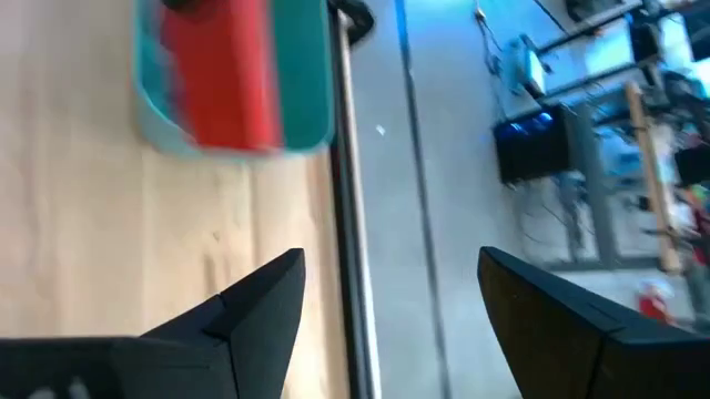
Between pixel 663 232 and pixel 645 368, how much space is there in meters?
2.959

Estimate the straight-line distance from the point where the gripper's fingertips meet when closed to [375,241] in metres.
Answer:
1.569

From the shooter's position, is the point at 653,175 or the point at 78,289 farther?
the point at 653,175

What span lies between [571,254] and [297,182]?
308.6 cm

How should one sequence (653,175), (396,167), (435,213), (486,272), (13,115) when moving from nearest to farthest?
(486,272), (13,115), (396,167), (435,213), (653,175)

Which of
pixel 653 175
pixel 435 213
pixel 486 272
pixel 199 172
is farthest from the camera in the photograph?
pixel 653 175

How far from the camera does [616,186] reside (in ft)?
8.466

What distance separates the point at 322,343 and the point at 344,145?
8.36 inches

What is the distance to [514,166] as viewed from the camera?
2.642 metres

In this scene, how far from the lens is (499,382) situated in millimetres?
2176

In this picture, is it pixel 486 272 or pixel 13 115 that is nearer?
pixel 486 272

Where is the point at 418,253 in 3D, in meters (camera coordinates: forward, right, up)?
(1.874, 0.295, -0.276)

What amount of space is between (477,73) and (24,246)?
2.936m

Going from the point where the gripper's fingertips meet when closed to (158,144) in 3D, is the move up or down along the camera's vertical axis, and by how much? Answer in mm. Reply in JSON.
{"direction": "up", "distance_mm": 61}

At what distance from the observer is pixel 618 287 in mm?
3619

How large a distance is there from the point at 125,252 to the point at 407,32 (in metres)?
2.249

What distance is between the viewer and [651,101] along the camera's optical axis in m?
2.511

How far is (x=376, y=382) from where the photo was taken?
15.12 inches

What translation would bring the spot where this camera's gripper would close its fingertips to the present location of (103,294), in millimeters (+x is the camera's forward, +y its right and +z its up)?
(136, -189, -46)

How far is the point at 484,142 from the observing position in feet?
8.593

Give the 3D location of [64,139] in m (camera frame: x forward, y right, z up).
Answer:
(0.245, -0.205, 0.042)

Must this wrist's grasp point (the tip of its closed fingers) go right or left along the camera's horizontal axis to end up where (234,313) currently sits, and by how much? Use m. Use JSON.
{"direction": "left", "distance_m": 0.034}

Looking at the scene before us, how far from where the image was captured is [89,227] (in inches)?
9.69

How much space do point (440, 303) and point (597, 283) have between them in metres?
2.203

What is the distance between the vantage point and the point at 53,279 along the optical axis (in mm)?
229

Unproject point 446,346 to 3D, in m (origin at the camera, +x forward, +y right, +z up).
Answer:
(1.891, 0.445, -0.771)

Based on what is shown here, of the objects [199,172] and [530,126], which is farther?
[530,126]
